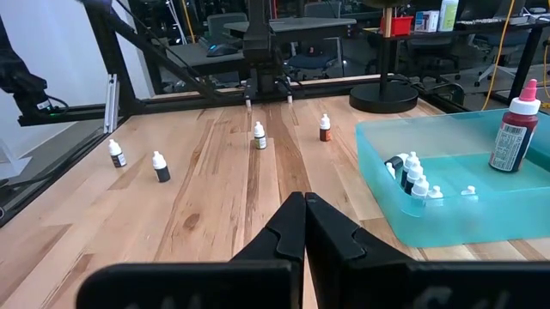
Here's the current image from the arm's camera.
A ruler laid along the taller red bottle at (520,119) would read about 0.117 m.
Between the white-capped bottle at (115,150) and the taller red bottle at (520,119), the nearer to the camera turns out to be the taller red bottle.
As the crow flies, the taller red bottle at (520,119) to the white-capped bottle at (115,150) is 0.588 m.
